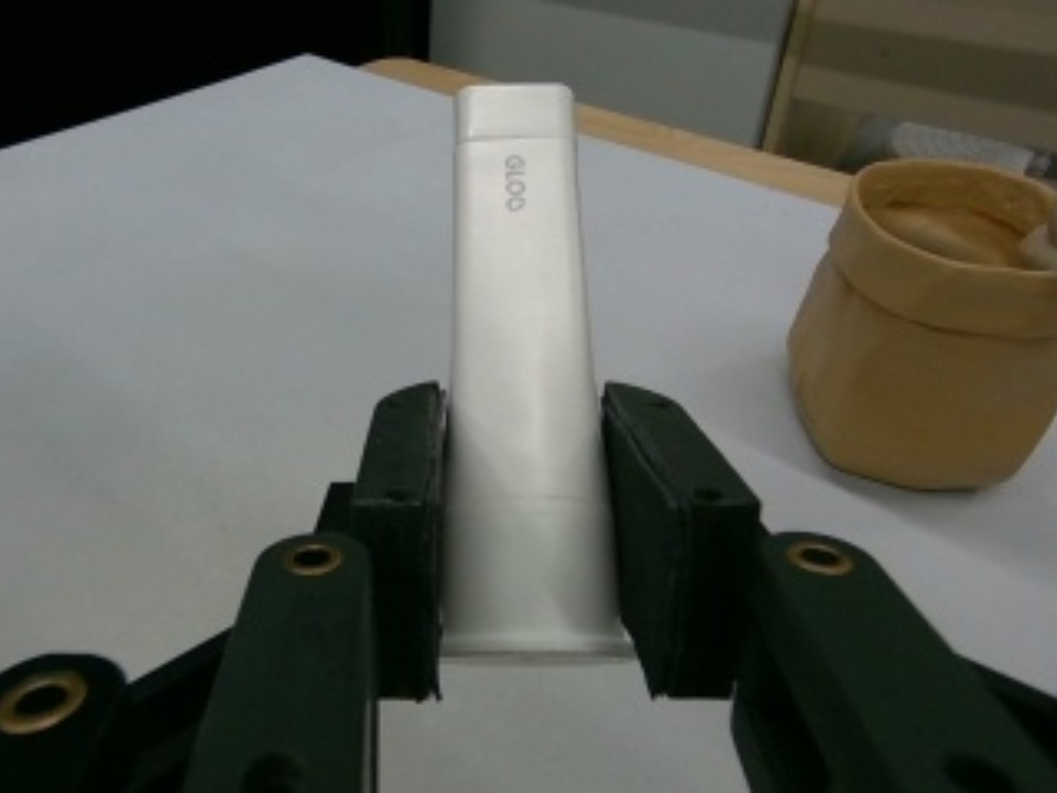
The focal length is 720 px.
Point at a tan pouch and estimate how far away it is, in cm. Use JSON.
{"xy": [933, 332], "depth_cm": 19.4}
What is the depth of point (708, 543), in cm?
6.2
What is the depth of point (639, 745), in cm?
17.0
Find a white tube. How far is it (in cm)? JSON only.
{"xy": [530, 530], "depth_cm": 7.6}
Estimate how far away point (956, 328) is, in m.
0.191
